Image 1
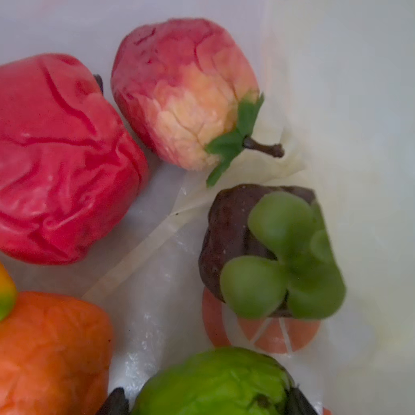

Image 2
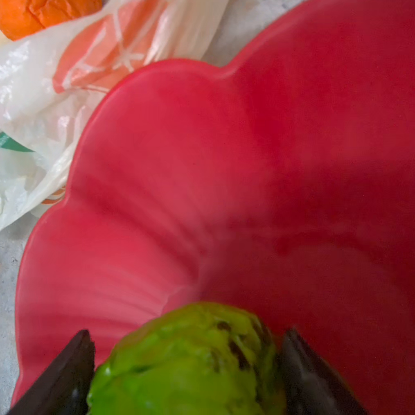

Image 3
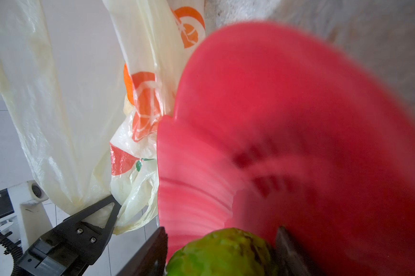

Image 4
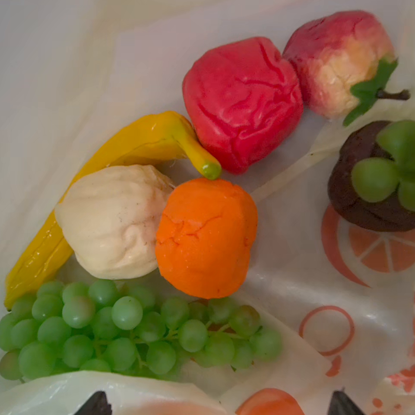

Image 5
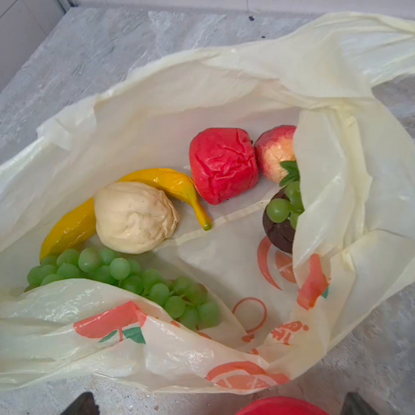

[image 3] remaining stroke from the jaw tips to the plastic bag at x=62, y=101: 14 cm
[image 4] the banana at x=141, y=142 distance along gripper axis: 14 cm
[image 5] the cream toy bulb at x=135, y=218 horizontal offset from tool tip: 8 cm left
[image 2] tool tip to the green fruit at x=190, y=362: 3 cm
